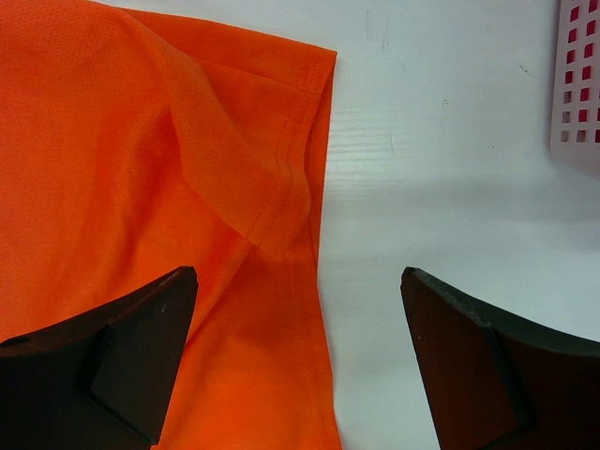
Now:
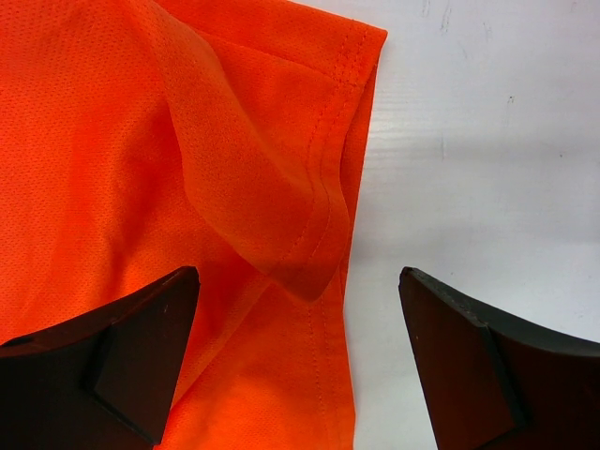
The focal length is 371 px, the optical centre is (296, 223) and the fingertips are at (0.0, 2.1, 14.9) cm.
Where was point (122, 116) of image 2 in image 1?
[135, 120]
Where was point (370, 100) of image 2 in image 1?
[329, 106]
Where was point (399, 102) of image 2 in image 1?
[353, 107]
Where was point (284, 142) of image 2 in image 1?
[259, 138]
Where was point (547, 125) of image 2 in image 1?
[477, 122]
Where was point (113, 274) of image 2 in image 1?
[128, 247]
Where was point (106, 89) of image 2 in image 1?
[123, 100]
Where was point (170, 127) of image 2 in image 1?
[171, 127]
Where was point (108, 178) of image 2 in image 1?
[124, 168]
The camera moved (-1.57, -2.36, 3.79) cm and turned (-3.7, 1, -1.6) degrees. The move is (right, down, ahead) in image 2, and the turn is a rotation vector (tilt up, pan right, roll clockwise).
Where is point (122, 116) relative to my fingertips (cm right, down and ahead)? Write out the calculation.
Same point in image 1: (135, 120)
Lens distortion: small
Corrected for the turn = (135, 120) rotated by (3.7, -1, 1.6) degrees = (127, 88)
Disparity in y = 88 - 116 = -28 px
Pixels from centre = 88 - 223 = -135 px
Depth = (focal length · move down - pixels from centre · move ahead) / disparity = (371 · (-2.36) - (-135) · 3.79) / (-28) = (-875.56 - (-511.65)) / (-28) = -363.91 / (-28) = 13.0 cm
Right of the camera = (x - centre x) · depth / focal length = (122 - 296) · 13.0 / 371 = -6.1 cm
Down from the camera = (y - centre y) · depth / focal length = (116 - 223) · 13.0 / 371 = -3.7 cm
From the fingertips = (right, down, depth) - fingertips = (-6.1, -3.7, 13.0) - (0.0, 2.1, 14.9) = (-6.1, -5.8, -1.9) cm
Would closing now pinch that exact spot? no
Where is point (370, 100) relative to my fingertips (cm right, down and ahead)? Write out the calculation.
Same point in image 1: (329, 106)
Lens distortion: small
Corrected for the turn = (329, 106) rotated by (3.7, -1, 1.6) degrees = (327, 80)
Disparity in x = 327 - 370 = -43 px
Pixels from centre = 327 - 296 = 31 px
Depth = (focal length · move right - pixels from centre · move ahead) / disparity = (371 · (-1.57) - 31 · 3.79) / (-43) = (-582.47 - 117.49) / (-43) = -699.96 / (-43) = 16.3 cm
Right of the camera = (x - centre x) · depth / focal length = (370 - 296) · 16.3 / 371 = 3.3 cm
Down from the camera = (y - centre y) · depth / focal length = (100 - 223) · 16.3 / 371 = -5.4 cm
From the fingertips = (right, down, depth) - fingertips = (3.3, -5.4, 16.3) - (0.0, 2.1, 14.9) = (3.3, -7.5, 1.4) cm
Would closing now pinch that exact spot? no
